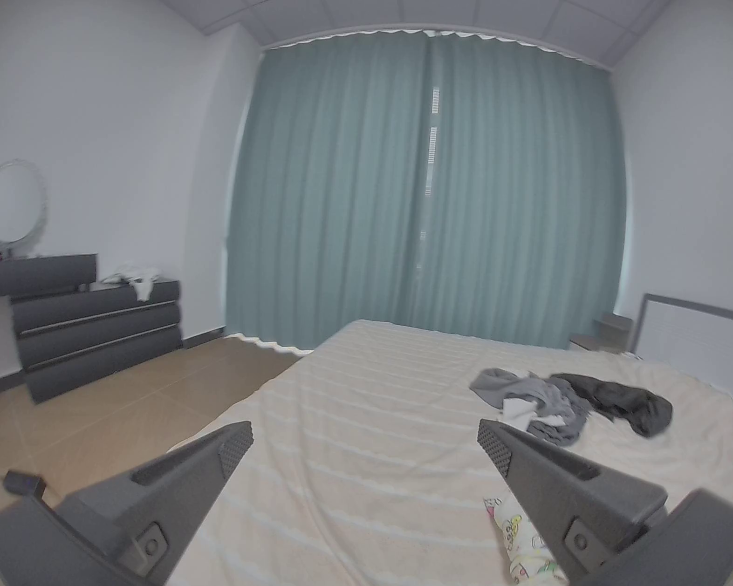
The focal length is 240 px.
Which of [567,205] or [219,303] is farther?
[219,303]

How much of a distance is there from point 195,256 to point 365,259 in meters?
1.352

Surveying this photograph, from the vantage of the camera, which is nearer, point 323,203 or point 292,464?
point 292,464

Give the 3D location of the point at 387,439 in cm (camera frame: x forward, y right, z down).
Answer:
(47.4, 4.6, 32.0)

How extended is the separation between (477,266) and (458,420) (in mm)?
1283

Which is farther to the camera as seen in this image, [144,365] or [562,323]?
[562,323]

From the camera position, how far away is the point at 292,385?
0.659 m

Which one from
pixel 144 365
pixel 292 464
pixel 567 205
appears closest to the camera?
pixel 292 464

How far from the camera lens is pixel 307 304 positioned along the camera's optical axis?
74.98 inches

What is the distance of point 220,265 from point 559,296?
9.096 ft

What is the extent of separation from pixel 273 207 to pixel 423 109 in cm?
139.6

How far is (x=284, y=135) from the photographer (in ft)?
5.815

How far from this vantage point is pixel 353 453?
419 millimetres

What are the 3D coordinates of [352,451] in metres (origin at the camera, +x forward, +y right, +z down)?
(0.428, -0.028, 0.317)

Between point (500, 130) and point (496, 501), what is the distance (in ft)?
6.816

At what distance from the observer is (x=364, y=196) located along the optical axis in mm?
1705

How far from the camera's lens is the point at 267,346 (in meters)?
2.025

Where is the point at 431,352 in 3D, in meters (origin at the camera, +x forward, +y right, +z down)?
(1.065, 0.299, 0.270)

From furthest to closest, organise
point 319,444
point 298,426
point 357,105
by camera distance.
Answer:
point 357,105 → point 298,426 → point 319,444

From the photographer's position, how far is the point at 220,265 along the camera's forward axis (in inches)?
76.12

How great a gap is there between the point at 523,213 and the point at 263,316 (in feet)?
7.233

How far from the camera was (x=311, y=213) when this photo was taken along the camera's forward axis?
1805 millimetres

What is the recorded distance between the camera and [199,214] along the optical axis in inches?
64.36
